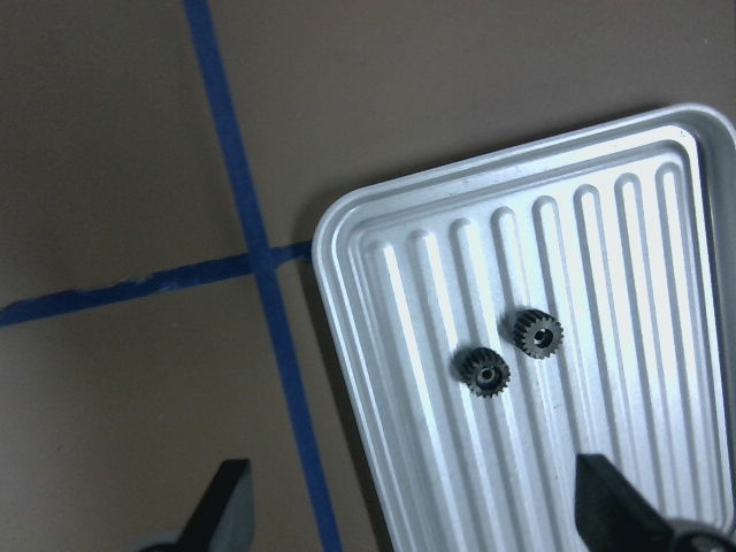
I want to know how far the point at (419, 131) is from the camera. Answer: Roughly 24.1 cm
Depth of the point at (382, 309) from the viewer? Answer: Roughly 25.5 cm
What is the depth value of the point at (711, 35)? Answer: Roughly 24.3 cm
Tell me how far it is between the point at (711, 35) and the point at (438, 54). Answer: Roughly 12.7 cm
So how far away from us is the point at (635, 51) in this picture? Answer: Roughly 24.2 cm
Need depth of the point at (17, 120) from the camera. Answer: Roughly 22.5 cm
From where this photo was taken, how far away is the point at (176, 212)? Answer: Roughly 23.9 cm
